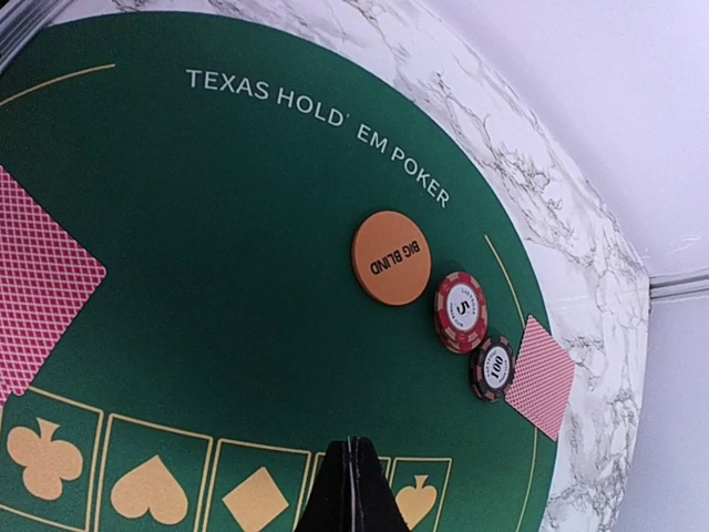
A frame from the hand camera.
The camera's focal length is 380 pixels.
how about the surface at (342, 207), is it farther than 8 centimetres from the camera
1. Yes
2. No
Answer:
1. Yes
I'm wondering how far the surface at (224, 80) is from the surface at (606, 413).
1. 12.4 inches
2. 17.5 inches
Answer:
2. 17.5 inches
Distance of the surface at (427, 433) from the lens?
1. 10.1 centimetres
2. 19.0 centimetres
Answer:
2. 19.0 centimetres
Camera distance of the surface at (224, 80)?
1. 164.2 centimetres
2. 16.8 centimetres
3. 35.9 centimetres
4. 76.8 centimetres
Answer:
2. 16.8 centimetres
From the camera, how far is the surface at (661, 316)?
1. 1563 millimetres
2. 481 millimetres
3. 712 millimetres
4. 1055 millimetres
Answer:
2. 481 millimetres
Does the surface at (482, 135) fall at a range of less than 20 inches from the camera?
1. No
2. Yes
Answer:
2. Yes
